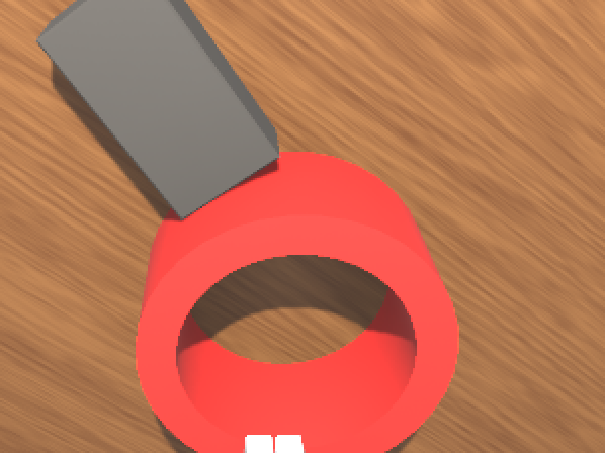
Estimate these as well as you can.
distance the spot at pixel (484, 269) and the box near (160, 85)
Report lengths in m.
0.139 m
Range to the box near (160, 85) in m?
0.236 m
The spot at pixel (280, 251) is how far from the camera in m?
0.239 m
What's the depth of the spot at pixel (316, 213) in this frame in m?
0.236 m
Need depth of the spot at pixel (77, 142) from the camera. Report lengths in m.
0.268 m
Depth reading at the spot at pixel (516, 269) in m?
0.306 m
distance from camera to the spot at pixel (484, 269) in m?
0.305 m
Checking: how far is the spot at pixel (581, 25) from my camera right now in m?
0.267 m
